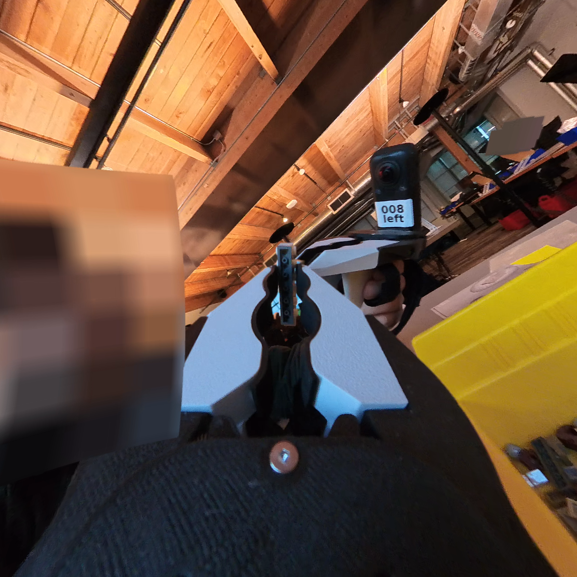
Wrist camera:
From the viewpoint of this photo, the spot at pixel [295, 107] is 277 centimeters away.
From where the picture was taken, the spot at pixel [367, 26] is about 239 centimeters away.
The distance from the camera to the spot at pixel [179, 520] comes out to 4 centimeters.
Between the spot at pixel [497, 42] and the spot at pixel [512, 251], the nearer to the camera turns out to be the spot at pixel [512, 251].
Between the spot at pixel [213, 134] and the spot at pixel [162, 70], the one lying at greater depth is the spot at pixel [213, 134].
